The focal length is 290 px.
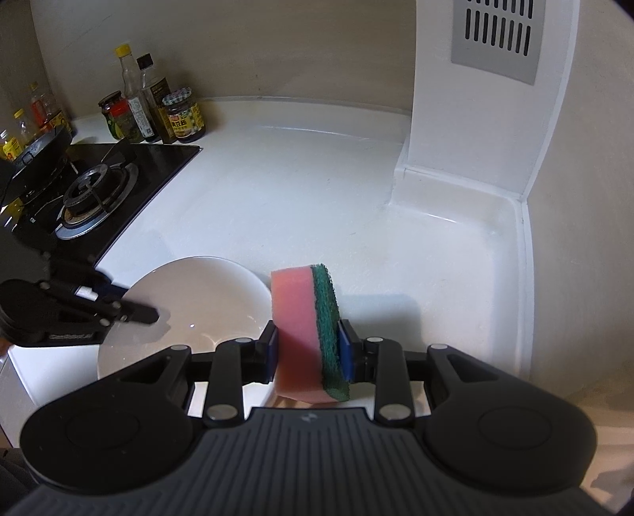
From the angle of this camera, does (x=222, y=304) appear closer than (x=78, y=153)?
Yes

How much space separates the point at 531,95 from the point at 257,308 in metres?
0.298

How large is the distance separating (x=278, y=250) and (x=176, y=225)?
159mm

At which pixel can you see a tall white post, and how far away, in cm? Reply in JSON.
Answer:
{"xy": [468, 119], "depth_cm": 22.5}

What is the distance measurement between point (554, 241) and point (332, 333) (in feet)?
0.609

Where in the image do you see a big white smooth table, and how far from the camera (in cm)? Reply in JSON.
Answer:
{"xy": [301, 191], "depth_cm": 37.8}

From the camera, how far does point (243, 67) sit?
0.418m

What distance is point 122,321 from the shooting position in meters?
0.214

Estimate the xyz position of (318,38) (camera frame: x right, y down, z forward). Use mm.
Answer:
(8, -326, 336)

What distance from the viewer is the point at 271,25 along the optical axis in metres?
0.338

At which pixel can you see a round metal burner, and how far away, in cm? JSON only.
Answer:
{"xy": [95, 195], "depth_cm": 38.6}

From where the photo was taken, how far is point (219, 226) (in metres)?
0.359

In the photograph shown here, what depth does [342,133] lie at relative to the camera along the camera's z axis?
448 mm

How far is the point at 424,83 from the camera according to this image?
0.719 feet

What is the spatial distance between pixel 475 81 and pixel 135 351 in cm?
38.3

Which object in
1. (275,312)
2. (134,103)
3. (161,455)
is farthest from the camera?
(134,103)

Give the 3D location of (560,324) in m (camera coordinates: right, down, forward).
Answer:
(0.157, 0.037, 0.138)

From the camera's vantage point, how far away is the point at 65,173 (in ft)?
1.854

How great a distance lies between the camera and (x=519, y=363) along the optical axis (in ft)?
0.550

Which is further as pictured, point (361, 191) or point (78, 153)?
point (78, 153)
